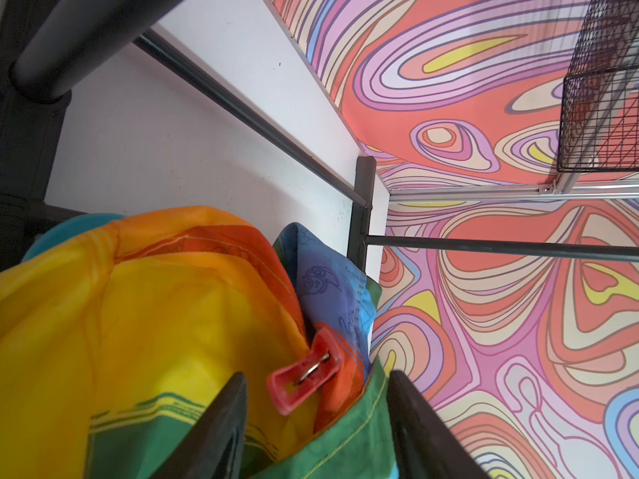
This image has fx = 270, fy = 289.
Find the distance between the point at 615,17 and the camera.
Seen from the camera, the point at 615,17 lies at a depth of 13.9 inches.
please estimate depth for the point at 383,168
The camera's distance to the point at 383,168 comes out to 32.3 inches.
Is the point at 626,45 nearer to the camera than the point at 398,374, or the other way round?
Between the point at 398,374 and the point at 626,45, the one that comes first in depth is the point at 398,374.
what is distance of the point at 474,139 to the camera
The camera is separated from the point at 474,139 by 25.0 inches.
